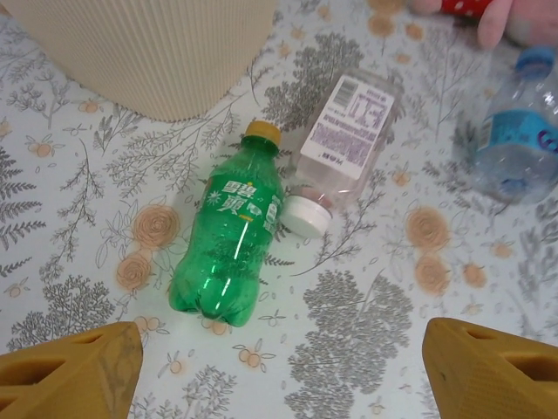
<question>If a tool must reach the pink plush toy at pixel (x=527, y=21) from the side facing the green plastic bottle at pixel (x=215, y=279), is that left or right, from the camera's view?</question>
<answer>left</answer>
<question>Suppose a coordinate system puts the pink plush toy at pixel (x=527, y=21) at a higher x than the green plastic bottle at pixel (x=215, y=279). Toward which image side, left or right, does x increase?</question>
<answer>right</answer>
<question>Suppose the green plastic bottle at pixel (x=215, y=279) and the pink plush toy at pixel (x=527, y=21) were shifted, keeping their distances from the camera, so it looked straight through both. Which would be at the back, the green plastic bottle at pixel (x=215, y=279) or the pink plush toy at pixel (x=527, y=21)?</question>
<answer>the pink plush toy</answer>
<question>Which is safer from a crop that removes the bottom part of the photo, the pink plush toy at pixel (x=527, y=21) or the green plastic bottle at pixel (x=215, y=279)?</question>
<answer>the pink plush toy</answer>
